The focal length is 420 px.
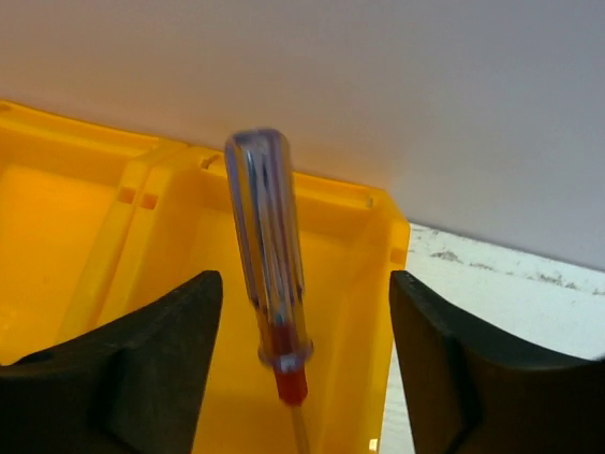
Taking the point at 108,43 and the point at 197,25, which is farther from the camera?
the point at 108,43

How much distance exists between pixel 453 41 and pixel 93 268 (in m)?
0.156

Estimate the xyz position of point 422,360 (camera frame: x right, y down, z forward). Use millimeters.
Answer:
(20, 22, 68)

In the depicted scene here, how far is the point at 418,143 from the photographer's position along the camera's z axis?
183 mm

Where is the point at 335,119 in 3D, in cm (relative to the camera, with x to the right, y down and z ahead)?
(1.4, -4.6, 18.2)

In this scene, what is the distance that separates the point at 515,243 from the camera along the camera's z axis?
0.255 m

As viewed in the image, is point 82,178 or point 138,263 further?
point 82,178

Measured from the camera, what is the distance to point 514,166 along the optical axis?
0.182 meters

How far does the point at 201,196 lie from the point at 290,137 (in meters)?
0.064

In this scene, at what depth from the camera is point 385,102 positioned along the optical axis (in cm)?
16.4

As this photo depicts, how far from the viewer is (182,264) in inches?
8.76

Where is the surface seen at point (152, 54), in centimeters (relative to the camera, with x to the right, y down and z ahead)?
(-6.0, -6.9, 17.0)

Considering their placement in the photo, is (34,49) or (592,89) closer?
(592,89)

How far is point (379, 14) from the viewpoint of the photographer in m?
0.127

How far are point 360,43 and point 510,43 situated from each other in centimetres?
4.6

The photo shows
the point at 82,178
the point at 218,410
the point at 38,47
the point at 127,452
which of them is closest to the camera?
the point at 127,452

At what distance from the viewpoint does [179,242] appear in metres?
0.214

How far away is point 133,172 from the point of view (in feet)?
0.613

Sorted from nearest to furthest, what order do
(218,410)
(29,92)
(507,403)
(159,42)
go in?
(507,403) < (218,410) < (159,42) < (29,92)

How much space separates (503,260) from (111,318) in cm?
22.7

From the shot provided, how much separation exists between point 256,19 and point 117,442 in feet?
0.421

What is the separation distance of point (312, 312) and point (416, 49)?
6.14 inches

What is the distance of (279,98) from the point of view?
177mm
